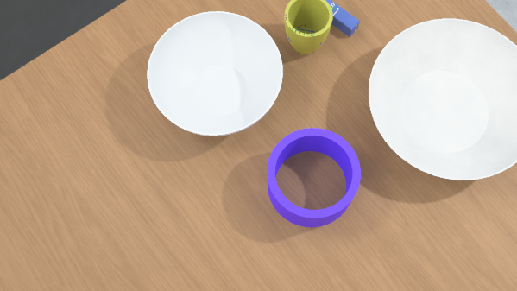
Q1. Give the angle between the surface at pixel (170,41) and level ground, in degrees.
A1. 63 deg

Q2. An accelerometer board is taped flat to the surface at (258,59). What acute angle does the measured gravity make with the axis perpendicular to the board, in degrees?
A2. 46 deg

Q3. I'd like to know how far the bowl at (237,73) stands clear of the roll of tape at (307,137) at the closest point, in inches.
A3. 1.2 inches

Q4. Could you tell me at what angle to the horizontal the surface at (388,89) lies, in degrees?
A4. 41 deg

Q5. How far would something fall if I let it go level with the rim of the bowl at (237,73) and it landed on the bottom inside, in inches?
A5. 1.8 inches

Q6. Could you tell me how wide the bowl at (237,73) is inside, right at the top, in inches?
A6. 5.3 inches

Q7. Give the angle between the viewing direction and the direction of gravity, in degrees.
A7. 19 deg

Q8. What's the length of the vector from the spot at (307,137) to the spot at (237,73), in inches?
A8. 4.8 inches

